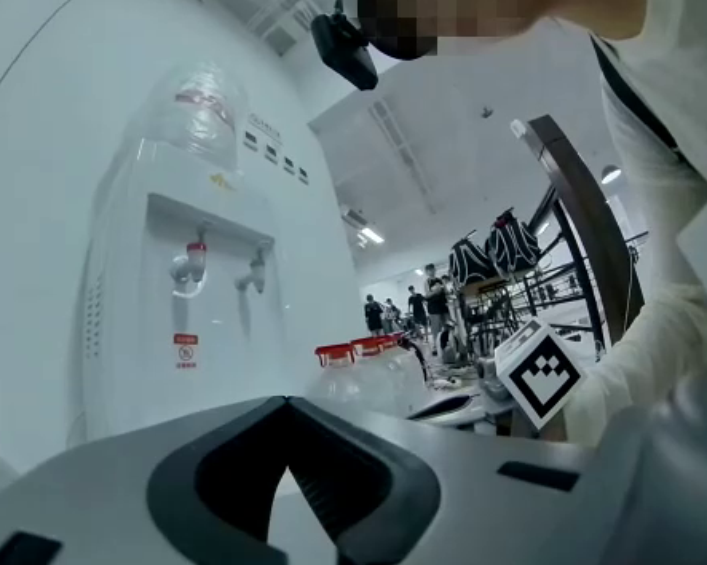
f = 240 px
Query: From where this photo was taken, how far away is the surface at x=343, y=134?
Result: Close to 334.2 cm.
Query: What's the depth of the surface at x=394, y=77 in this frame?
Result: The camera is 152.0 cm from the surface at x=394, y=77.
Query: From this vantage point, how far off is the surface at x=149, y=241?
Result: The depth is 23.0 cm.
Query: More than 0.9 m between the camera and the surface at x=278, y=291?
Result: No
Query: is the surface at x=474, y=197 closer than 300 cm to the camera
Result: No
